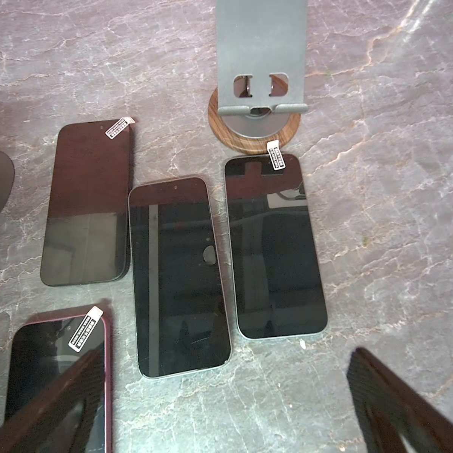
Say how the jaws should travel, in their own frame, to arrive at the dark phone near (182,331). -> left: 0.028 metres / down: 0.071 metres / forward: 0.077 metres
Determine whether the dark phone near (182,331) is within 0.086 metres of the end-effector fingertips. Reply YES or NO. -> NO
